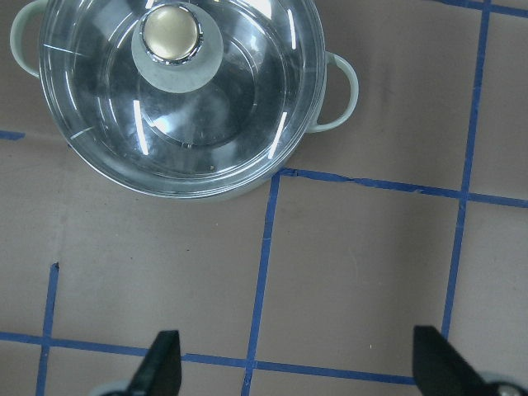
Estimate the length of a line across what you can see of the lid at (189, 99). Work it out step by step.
Real span: about 23.1 cm
Endpoints: (48, 99), (320, 99)
Span in the image = 320 - 48 = 272 px
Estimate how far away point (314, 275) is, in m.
0.467
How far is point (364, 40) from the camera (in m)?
0.468
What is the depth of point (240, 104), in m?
0.422
